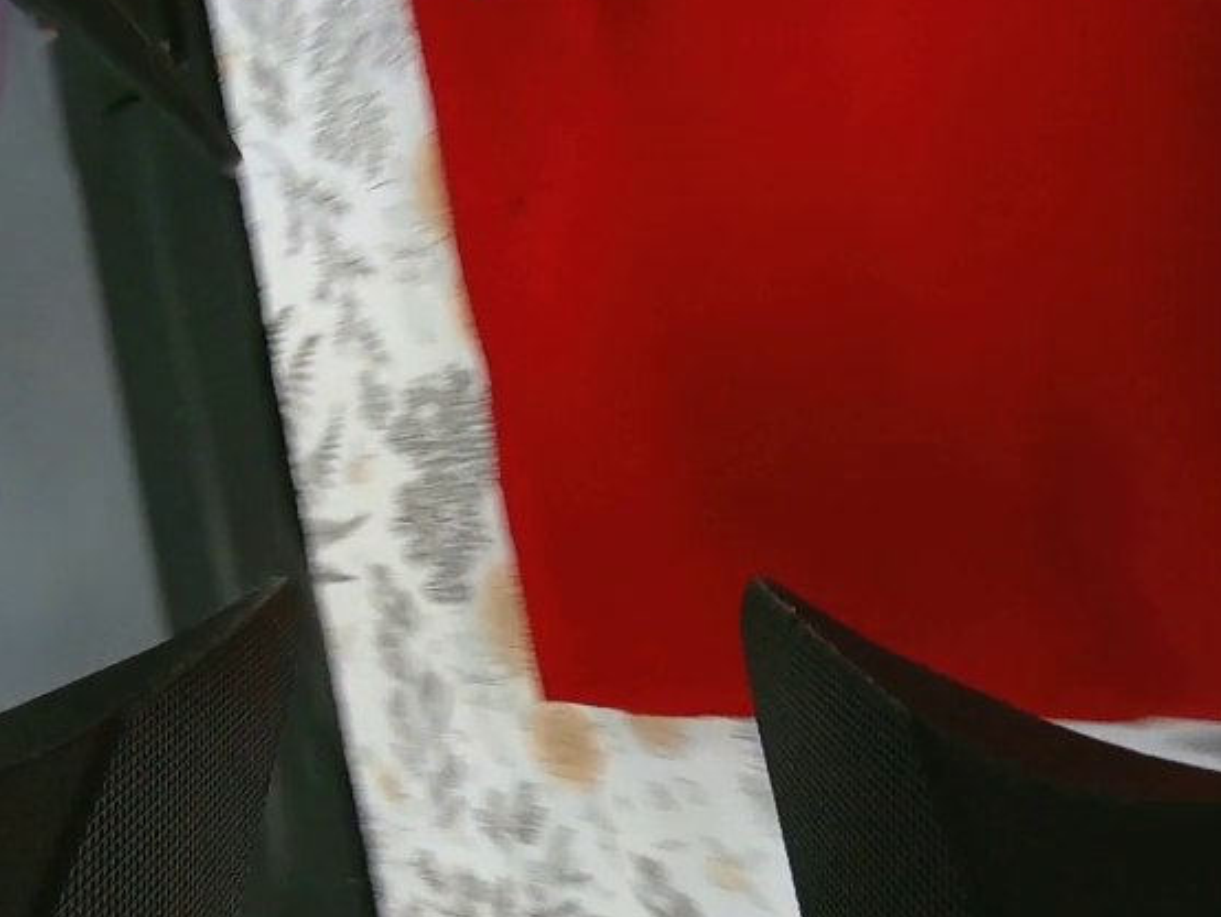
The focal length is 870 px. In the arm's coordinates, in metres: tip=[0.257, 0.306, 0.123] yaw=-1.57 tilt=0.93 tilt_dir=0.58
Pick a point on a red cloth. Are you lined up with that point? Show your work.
Red cloth: pixel (847, 236)
Spot straight below the gripper: (742, 521)
Error right in the image ≈ 0.024 m
Error up in the image ≈ 0.070 m
Image right, in the arm's axes = (cos(yaw), sin(yaw)) = (cos(-1.57), sin(-1.57)) = (0.001, -1.000)
Image up, in the arm's axes = (-sin(yaw), cos(yaw)) = (1.000, 0.001)
Move = error right * image right + error up * image up = 0.024 * (0.001, -1.000) + 0.070 * (1.000, 0.001) = (0.070, -0.024) m
Goal = tip + move = (0.257, 0.306) + (0.070, -0.024) = (0.327, 0.282) m
Length of the move = sqrt(0.070^2 + (-0.024)^2) = 0.074 m
Lined up (within 0.02 m)? 0.074 >= 0.02, so no
